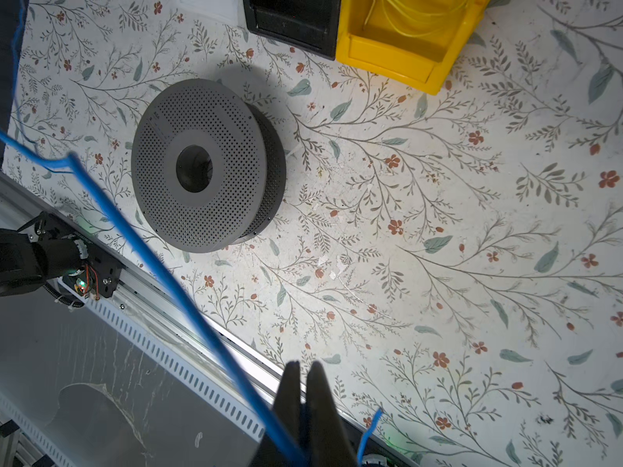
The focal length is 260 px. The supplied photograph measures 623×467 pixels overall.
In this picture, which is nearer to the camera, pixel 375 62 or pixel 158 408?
pixel 375 62

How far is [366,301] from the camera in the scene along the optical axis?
0.351 m

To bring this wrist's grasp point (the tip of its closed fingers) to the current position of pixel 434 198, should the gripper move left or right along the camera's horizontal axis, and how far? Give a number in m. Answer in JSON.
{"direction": "right", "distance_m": 0.150}

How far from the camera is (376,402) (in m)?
0.361

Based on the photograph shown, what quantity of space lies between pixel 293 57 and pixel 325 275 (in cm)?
27.6

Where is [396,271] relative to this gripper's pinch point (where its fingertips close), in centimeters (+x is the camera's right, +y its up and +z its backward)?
(11.0, 0.3, -24.1)

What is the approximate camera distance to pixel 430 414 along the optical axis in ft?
1.129

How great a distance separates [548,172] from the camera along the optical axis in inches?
11.15

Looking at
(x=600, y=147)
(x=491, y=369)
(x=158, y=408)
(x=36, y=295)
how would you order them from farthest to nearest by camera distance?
(x=36, y=295) → (x=158, y=408) → (x=491, y=369) → (x=600, y=147)

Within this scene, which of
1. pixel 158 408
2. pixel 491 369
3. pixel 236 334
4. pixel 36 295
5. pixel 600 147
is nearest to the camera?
pixel 600 147

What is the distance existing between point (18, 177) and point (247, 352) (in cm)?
57.2

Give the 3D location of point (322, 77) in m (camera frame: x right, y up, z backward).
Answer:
(0.013, 0.189, -0.334)

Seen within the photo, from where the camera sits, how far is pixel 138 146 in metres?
0.340

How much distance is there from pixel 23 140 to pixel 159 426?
0.576m

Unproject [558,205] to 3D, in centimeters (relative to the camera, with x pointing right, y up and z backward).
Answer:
(26.3, 2.8, -28.4)

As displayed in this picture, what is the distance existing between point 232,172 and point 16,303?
63.3cm

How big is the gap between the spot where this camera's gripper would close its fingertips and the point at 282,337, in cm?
31.2

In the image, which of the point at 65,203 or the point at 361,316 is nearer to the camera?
the point at 361,316

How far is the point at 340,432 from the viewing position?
64 millimetres

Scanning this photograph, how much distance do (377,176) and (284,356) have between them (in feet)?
0.903

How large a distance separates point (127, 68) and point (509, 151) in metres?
0.555

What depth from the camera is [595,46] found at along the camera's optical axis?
0.262 m

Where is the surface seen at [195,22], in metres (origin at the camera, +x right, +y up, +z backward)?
(-0.170, 0.289, -0.372)

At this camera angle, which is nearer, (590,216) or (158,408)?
(590,216)

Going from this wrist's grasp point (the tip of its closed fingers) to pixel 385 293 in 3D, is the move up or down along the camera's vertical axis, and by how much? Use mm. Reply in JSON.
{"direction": "down", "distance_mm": 24}

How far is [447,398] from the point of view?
1.102ft

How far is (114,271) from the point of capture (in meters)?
0.455
